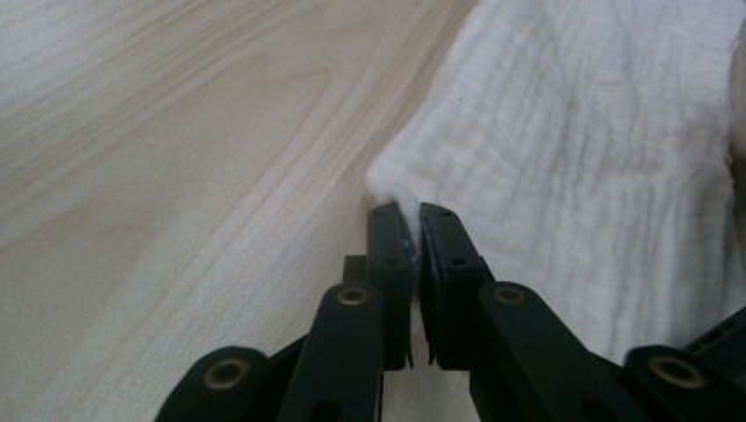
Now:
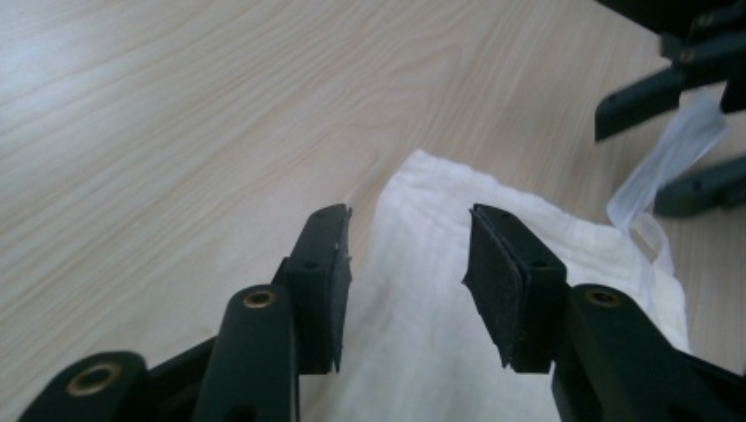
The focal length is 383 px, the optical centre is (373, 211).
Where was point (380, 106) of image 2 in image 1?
out of view
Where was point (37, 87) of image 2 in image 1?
out of view
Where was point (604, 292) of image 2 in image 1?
on the gripper
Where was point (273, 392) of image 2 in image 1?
on the gripper
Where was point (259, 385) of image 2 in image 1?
on the gripper
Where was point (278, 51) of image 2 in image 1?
out of view
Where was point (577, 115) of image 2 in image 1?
out of view
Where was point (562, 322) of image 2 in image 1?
on the gripper
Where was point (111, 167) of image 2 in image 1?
out of view
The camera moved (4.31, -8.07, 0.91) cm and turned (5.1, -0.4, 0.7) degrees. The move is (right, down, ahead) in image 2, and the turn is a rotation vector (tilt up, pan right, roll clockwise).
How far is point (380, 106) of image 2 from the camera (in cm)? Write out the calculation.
Match in image 1: out of view, so can't triangulate
Estimated depth: about 21.8 cm
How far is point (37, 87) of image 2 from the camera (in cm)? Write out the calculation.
Match in image 1: out of view, so can't triangulate
Estimated depth: about 17.2 cm
